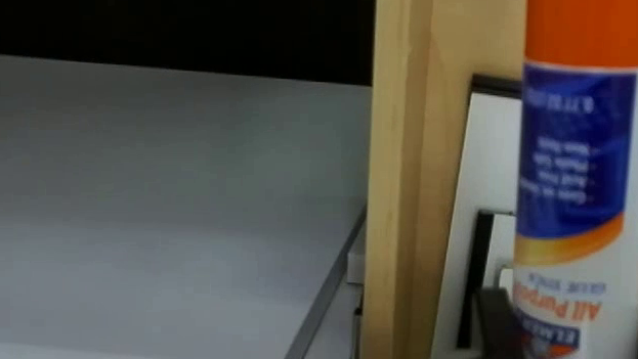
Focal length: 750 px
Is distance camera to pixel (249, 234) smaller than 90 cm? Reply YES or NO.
YES.
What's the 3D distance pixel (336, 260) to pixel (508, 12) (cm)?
17
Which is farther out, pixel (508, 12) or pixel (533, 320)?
pixel (508, 12)
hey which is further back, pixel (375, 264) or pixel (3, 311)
pixel (3, 311)
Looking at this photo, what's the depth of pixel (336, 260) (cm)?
43
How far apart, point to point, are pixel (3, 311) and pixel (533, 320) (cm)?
29
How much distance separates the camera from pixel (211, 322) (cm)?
35
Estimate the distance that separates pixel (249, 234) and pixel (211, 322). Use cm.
12
